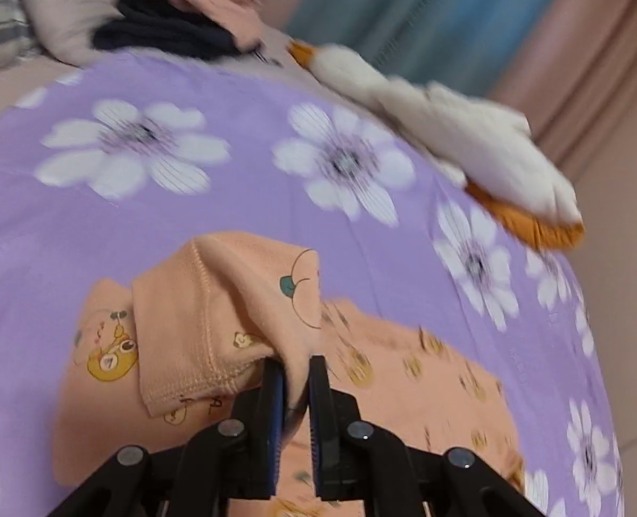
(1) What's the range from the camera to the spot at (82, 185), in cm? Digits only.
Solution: 25
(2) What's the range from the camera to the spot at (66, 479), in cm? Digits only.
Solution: 11
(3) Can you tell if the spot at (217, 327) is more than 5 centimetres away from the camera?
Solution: Yes
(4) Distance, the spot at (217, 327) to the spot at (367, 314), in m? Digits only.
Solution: 0.23
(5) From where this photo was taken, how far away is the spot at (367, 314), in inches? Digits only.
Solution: 13
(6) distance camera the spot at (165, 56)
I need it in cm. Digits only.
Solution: 44
